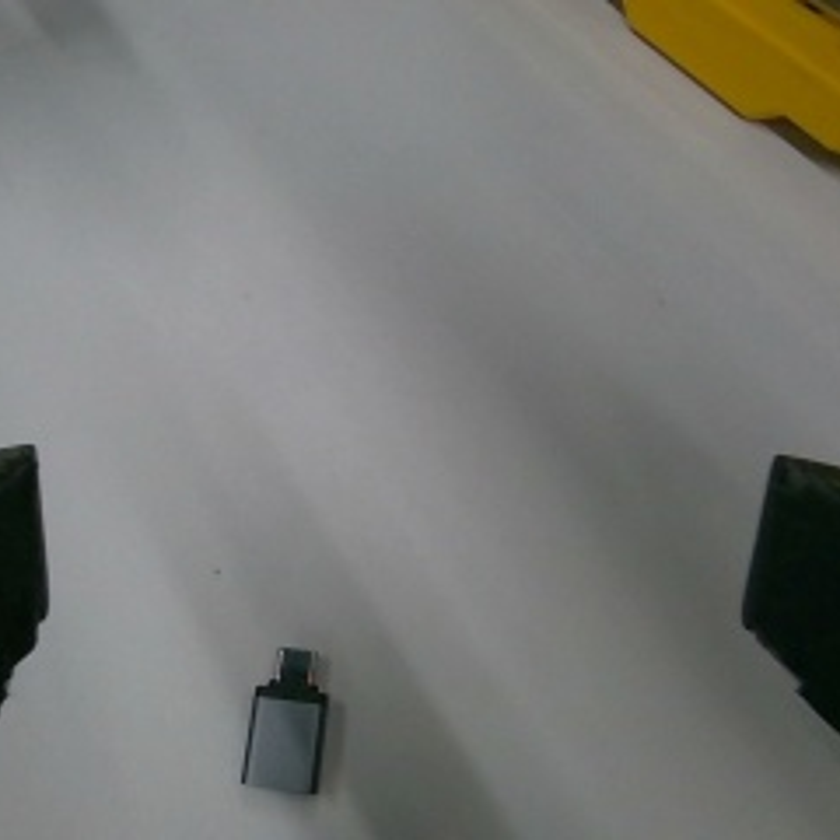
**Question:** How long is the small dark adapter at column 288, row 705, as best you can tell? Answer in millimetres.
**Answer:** 26 mm.

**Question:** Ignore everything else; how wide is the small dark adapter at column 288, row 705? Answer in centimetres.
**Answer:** My estimate is 1.4 cm.

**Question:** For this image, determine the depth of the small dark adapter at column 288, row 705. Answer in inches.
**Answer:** 5.8 in from the camera.

